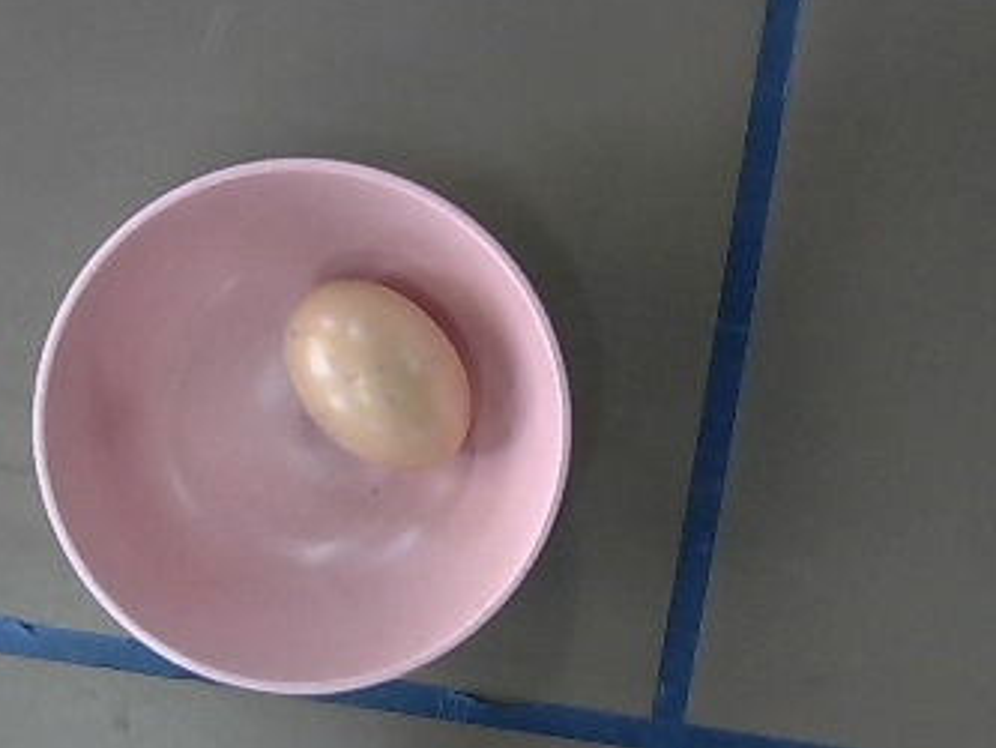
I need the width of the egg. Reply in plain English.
The real width of the egg is roughly 0.058 m.

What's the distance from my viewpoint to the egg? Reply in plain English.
Looking through the camera, the egg is about 0.377 m away.

